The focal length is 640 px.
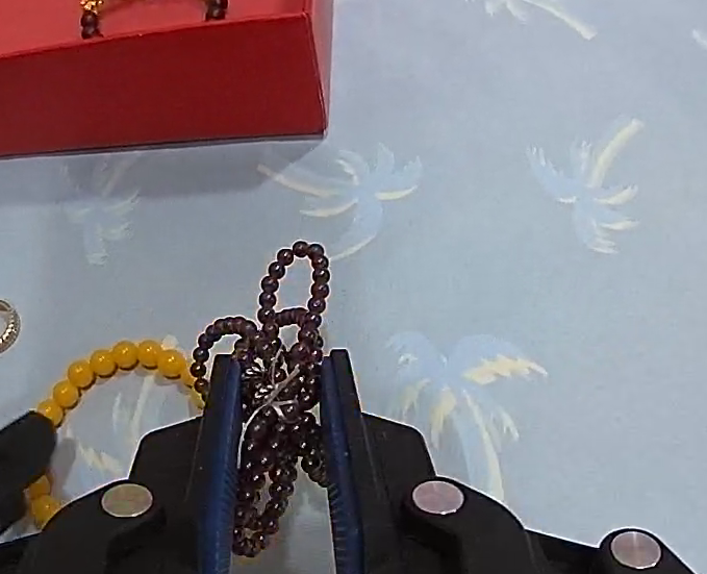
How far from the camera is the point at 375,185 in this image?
0.646ft

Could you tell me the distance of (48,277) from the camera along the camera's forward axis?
19.0 cm

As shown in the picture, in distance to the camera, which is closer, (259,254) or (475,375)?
(475,375)

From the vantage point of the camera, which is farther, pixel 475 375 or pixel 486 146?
pixel 486 146

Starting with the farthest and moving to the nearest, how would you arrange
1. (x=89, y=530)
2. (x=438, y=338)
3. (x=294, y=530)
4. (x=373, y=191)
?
(x=373, y=191) > (x=438, y=338) > (x=294, y=530) > (x=89, y=530)

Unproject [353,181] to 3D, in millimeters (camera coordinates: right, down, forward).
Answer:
(0, -32, 198)

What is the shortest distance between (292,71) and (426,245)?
64 millimetres

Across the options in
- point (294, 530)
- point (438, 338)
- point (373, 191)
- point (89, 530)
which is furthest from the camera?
point (373, 191)

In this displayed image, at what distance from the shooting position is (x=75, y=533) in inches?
2.79

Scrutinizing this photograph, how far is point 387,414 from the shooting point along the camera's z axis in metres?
0.164

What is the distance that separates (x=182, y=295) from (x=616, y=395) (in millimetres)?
125

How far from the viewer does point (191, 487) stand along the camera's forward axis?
0.084 meters

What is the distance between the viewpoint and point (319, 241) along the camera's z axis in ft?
0.621

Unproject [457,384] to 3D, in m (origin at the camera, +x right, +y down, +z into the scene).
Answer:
(0.027, 0.026, 0.165)

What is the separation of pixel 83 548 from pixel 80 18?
237 mm

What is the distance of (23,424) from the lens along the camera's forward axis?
13.8 centimetres

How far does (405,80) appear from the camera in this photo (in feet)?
0.709

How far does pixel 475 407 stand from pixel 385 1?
0.163m

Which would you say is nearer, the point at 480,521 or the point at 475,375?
the point at 480,521

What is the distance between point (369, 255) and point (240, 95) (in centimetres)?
6.3

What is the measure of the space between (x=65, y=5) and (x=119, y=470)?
0.714 ft

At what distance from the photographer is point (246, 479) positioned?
0.117 metres

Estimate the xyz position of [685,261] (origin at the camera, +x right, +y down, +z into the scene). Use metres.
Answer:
(0.100, -0.005, 0.175)
